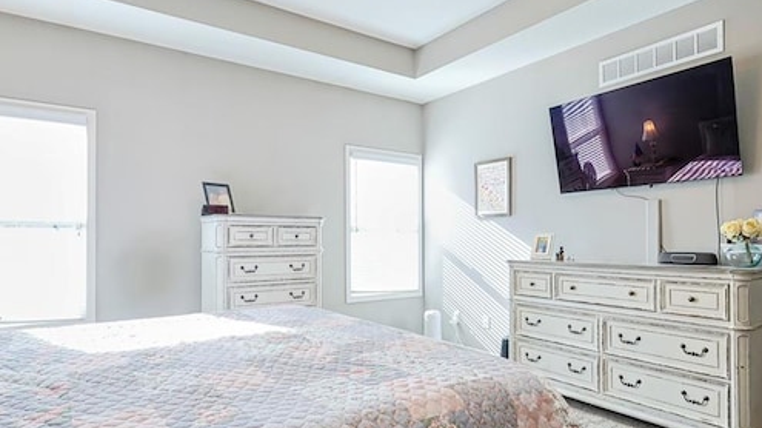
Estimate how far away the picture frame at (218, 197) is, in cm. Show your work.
Opposite edges: (204, 197), (232, 197)
True span ≈ 23.0 cm
Span in the image = 232 − 204 = 28 px
Focal length ≈ 480 px
Distance from the camera = focal length × true span ÷ span in the image = 480 × 23.0 ÷ 28 = 394.3 cm
